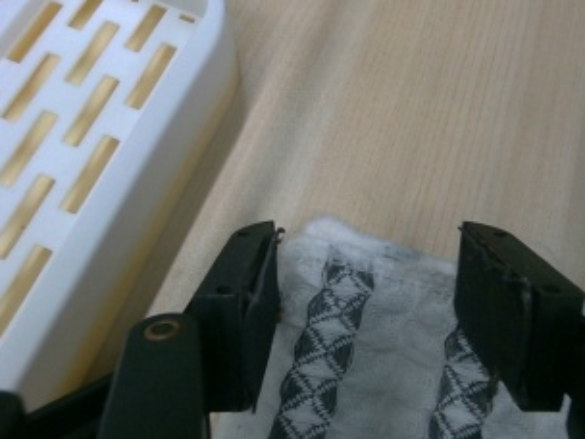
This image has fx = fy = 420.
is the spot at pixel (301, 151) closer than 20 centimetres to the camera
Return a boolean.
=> True
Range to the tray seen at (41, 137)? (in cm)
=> 11.4 centimetres.
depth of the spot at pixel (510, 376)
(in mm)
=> 67 millimetres.
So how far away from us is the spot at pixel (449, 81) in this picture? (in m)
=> 0.130 metres.
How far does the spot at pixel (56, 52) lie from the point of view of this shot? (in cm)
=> 12.2 centimetres.
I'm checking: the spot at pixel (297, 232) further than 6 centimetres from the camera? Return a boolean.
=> True
